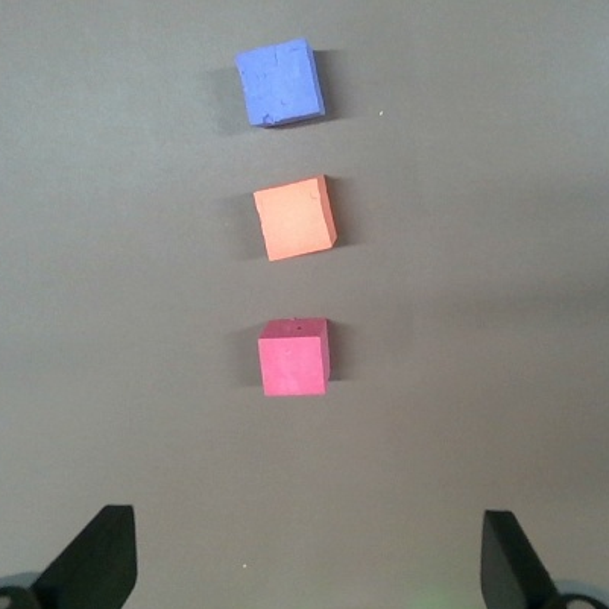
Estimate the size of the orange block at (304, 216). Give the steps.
Physical size ≈ 6.2 cm
Edges: (262, 227), (330, 210)
Apparent size = √((330 − 262)² + (227 − 210)²) = 70 px
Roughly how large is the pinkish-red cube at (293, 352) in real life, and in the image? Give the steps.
Physical size ≈ 7.6 cm
Edges: (293, 319), (293, 395)
Apparent size = 395 − 319 = 76 px
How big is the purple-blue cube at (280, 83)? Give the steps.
Physical size ≈ 6.2 cm
Edges: (272, 45), (289, 122)
Apparent size = √((289 − 272)² + (122 − 45)²) = 79 px
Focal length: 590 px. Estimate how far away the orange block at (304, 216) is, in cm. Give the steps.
Distance from the camera = focal length × physical size / apparent size = 590 × 6.2 / 70 = 52.3 cm
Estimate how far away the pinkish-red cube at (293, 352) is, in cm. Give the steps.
Distance from the camera = focal length × physical size / apparent size = 590 × 7.6 / 76 = 59.0 cm
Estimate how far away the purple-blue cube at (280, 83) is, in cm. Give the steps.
Distance from the camera = focal length × physical size / apparent size = 590 × 6.2 / 79 = 46.3 cm
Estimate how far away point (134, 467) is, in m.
0.669
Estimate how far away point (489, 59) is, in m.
0.530
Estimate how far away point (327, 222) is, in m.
0.525
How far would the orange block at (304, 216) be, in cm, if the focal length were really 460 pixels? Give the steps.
Distance from the camera = focal length × physical size / apparent size = 460 × 6.2 / 70 = 40.7 cm
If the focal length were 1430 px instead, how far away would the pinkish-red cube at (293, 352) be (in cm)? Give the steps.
Distance from the camera = focal length × physical size / apparent size = 1430 × 7.6 / 76 = 143.0 cm
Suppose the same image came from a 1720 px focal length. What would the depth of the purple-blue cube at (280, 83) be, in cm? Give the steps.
Distance from the camera = focal length × physical size / apparent size = 1720 × 6.2 / 79 = 135.0 cm
